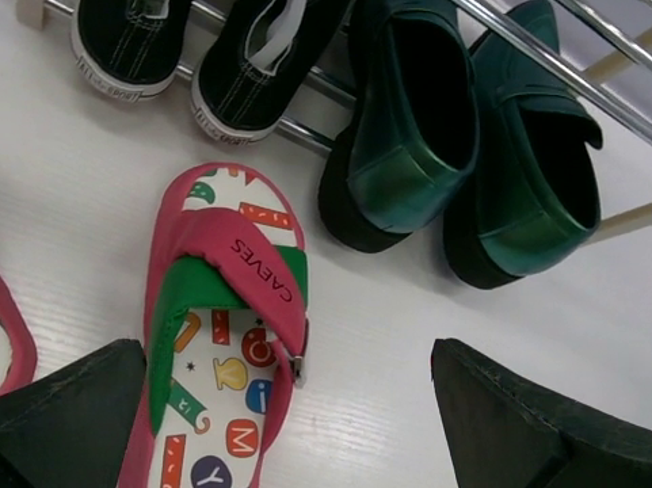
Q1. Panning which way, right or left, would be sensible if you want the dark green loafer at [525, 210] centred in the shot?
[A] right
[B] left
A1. A

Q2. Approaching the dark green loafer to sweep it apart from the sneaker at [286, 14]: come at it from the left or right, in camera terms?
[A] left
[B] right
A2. A

